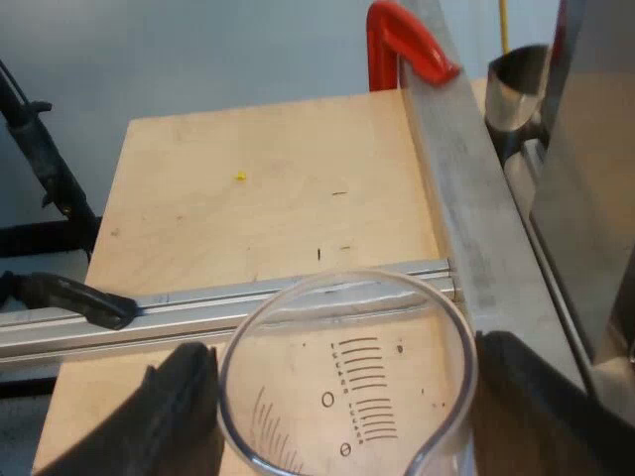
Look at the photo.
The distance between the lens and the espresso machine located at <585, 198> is 321mm.
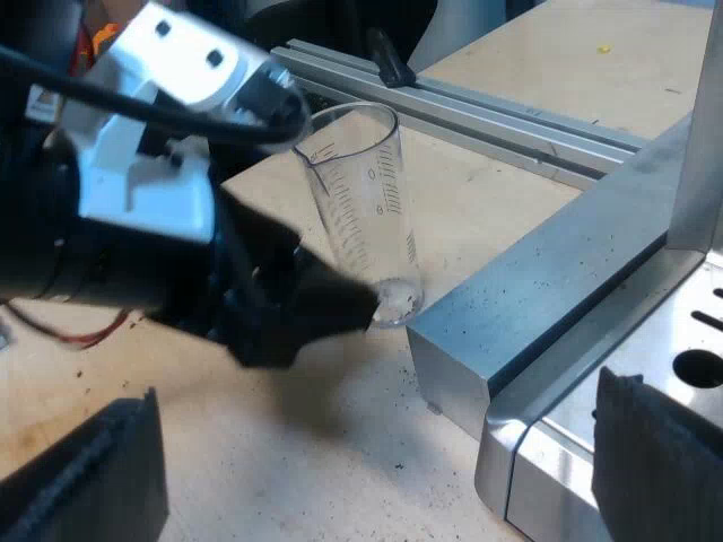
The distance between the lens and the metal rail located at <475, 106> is 502mm.
